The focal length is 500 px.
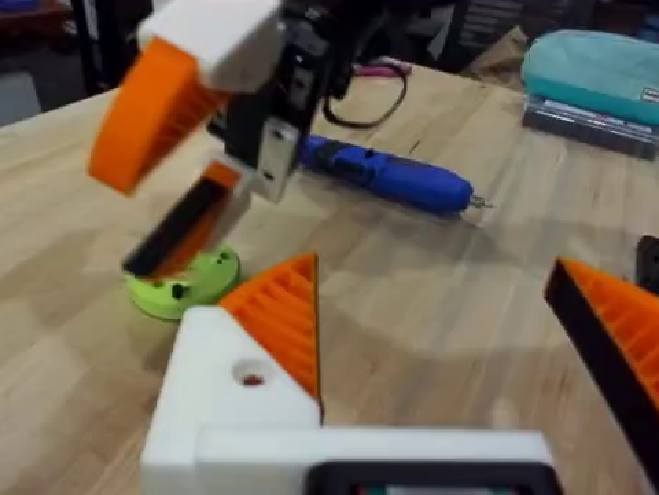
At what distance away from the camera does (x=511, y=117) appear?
31.30 inches

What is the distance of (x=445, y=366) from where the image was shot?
1.227 feet

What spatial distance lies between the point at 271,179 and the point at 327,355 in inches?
5.36

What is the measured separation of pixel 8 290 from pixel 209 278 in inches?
6.10

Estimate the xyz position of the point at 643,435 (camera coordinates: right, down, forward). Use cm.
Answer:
(7.5, 4.5, 12.0)

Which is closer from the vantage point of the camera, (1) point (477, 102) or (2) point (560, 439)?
(2) point (560, 439)

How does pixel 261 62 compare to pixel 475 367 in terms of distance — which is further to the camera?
pixel 475 367

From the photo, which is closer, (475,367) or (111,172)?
(111,172)

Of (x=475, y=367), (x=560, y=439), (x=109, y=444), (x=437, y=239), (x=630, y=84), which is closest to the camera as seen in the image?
(x=109, y=444)

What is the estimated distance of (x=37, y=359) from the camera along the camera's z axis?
0.335 meters

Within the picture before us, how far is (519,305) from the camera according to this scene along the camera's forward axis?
1.440 feet

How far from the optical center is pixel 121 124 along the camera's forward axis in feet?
0.708

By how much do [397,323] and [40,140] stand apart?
0.464m

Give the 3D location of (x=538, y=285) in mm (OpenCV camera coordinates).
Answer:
(193, 35, 465)

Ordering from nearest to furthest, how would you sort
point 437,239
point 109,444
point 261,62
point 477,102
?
point 261,62 → point 109,444 → point 437,239 → point 477,102

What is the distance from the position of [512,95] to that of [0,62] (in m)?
1.437

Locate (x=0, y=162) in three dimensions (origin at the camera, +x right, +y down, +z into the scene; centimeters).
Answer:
(-35.1, -9.0, 52.6)

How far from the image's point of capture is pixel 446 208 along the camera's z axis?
1.717ft

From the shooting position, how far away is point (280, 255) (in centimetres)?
45.5

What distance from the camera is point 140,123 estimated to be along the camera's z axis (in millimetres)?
215

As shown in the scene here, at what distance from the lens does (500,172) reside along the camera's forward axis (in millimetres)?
639

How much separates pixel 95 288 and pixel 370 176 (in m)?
0.294

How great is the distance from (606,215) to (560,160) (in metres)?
0.134
